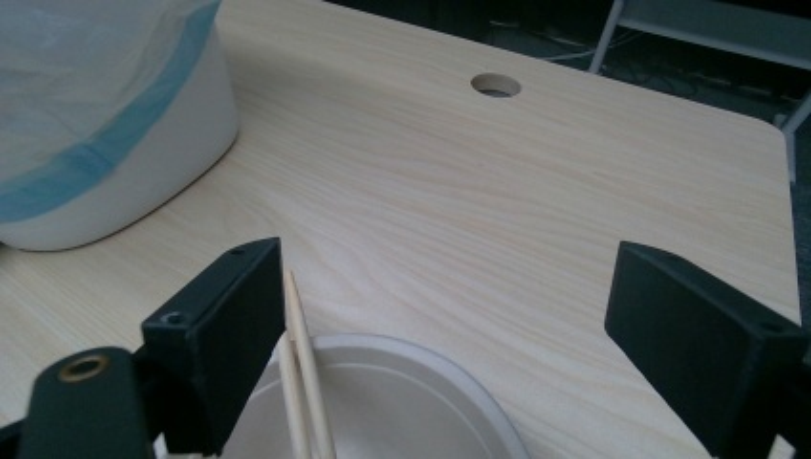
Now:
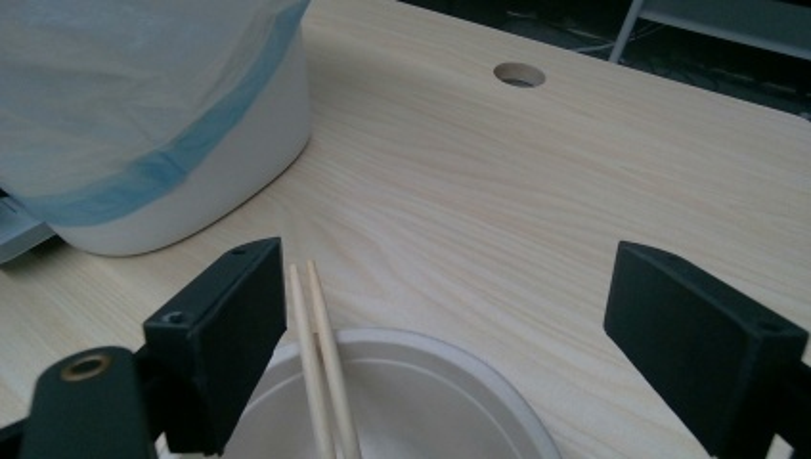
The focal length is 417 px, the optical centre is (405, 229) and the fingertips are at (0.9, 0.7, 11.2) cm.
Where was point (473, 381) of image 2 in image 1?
[446, 383]
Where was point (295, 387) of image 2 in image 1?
[274, 392]
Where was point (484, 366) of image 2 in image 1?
[458, 369]
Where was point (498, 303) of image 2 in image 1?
[473, 307]
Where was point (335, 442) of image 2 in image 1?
[311, 444]
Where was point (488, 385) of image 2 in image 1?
[461, 387]
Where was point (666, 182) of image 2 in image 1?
[637, 186]
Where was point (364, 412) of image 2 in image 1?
[340, 415]
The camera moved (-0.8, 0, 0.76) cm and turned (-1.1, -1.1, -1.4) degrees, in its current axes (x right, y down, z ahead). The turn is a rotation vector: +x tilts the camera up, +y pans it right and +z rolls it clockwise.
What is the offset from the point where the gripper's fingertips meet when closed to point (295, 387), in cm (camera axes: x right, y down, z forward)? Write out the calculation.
Same point in image 1: (274, 392)
Lens distortion: small
Corrected for the turn = (274, 392) rotated by (1.1, 1.1, 1.4) degrees = (280, 379)
Parallax in x = 280 - 295 = -15 px
Pixels from centre = 280 - 405 = -125 px
Depth = (focal length × move right - pixels from centre × move ahead) / parallax = (417 × (-0.8) - (-125) × 0.76) / (-15) = (-333.6 - (-95)) / (-15) = -238.6 / (-15) = 15.9 cm
Right of the camera = (x - centre x) × depth / focal length = (295 - 405) × 15.9 / 417 = -4.2 cm
Down from the camera = (y - centre y) × depth / focal length = (387 - 229) × 15.9 / 417 = 6.0 cm
Offset = (right, down, depth) - fingertips = (-4.2, 6.0, 15.9) - (0.9, 0.7, 11.2) = (-5.1, 5.3, 4.7) cm
Between the fingers? no
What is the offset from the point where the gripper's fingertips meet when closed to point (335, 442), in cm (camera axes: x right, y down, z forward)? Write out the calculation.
Same point in image 1: (311, 444)
Lens distortion: small
Corrected for the turn = (311, 444) rotated by (1.1, 1.1, 1.4) degrees = (315, 431)
Parallax in x = 315 - 335 = -20 px
Pixels from centre = 315 - 405 = -90 px
Depth = (focal length × move right - pixels from centre × move ahead) / parallax = (417 × (-0.8) - (-90) × 0.76) / (-20) = (-333.6 - (-68.4)) / (-20) = -265.2 / (-20) = 13.3 cm
Right of the camera = (x - centre x) × depth / focal length = (335 - 405) × 13.3 / 417 = -2.2 cm
Down from the camera = (y - centre y) × depth / focal length = (442 - 229) × 13.3 / 417 = 6.8 cm
Offset = (right, down, depth) - fingertips = (-2.2, 6.8, 13.3) - (0.9, 0.7, 11.2) = (-3.1, 6.1, 2.1) cm
Between the fingers? no
